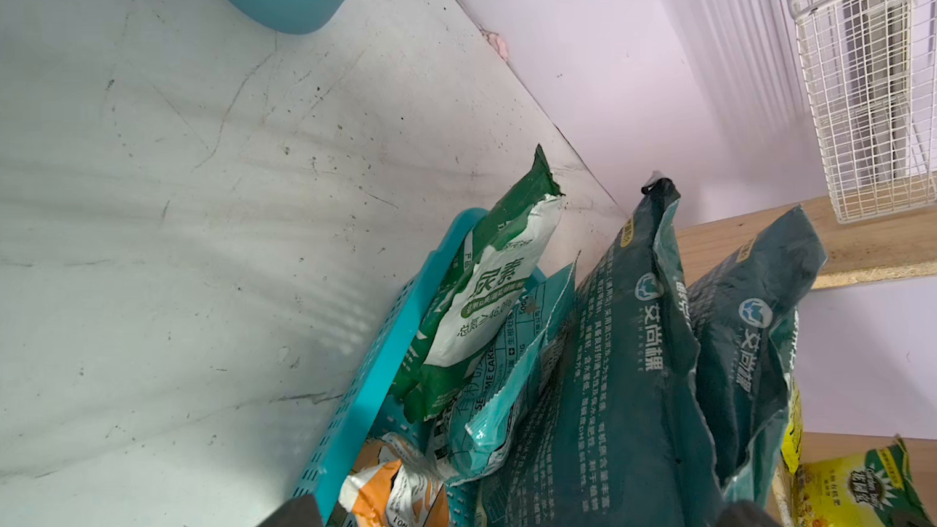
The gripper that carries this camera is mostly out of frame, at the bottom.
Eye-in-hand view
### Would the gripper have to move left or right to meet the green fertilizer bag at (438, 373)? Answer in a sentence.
The side of the gripper that the green fertilizer bag at (438, 373) is on is the left.

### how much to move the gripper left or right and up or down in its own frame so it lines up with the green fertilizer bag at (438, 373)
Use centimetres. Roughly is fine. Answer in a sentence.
The alignment correction needed for the green fertilizer bag at (438, 373) in the gripper's own frame is 6 centimetres left and 9 centimetres down.

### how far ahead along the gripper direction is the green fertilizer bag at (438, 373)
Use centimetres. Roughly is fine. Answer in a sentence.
The along-axis distance from the fingertips to the green fertilizer bag at (438, 373) works out to 16 centimetres.

